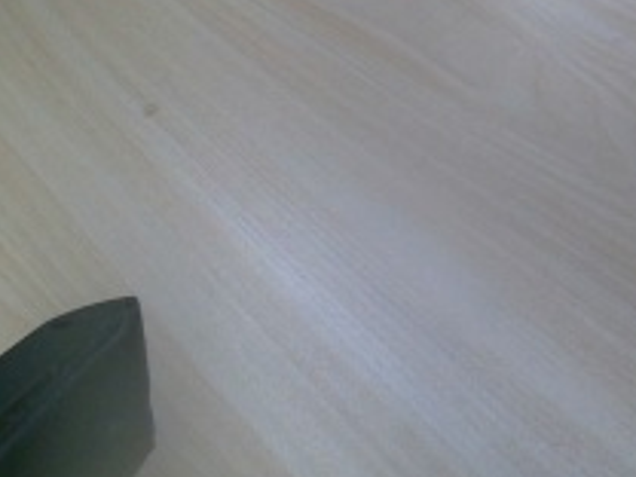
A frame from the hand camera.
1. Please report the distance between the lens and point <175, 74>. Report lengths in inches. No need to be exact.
10
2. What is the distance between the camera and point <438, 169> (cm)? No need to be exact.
20
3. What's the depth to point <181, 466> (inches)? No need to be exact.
7
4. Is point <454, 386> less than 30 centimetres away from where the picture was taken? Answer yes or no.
yes
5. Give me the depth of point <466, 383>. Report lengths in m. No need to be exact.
0.16
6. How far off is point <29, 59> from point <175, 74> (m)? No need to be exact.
0.06
